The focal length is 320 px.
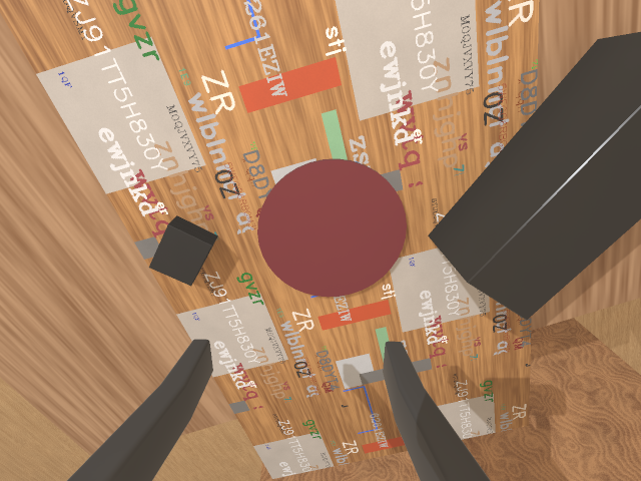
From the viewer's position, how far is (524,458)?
1.629 feet

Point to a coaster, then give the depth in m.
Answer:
[332,227], 0.216 m

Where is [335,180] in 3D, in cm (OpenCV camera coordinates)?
(0.9, -3.8, 20.3)

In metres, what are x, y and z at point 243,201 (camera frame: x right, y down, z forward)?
(-0.050, -0.025, 0.210)

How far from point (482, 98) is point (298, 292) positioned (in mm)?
174

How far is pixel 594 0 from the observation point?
0.173 meters

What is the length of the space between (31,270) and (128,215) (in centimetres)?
8.9

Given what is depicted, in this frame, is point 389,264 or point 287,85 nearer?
point 287,85

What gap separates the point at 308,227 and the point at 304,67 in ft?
0.313

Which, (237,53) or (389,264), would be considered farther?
(389,264)

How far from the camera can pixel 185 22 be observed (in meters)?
0.167

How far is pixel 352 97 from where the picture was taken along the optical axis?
0.186 meters

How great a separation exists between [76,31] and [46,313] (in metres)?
0.198

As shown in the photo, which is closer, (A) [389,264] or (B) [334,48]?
(B) [334,48]

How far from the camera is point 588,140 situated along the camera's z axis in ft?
0.492

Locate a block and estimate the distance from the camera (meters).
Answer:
(182, 251), 0.205 meters

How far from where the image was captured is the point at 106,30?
0.549 ft

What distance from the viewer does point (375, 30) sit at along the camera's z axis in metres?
0.172

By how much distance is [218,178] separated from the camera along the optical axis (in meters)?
0.203
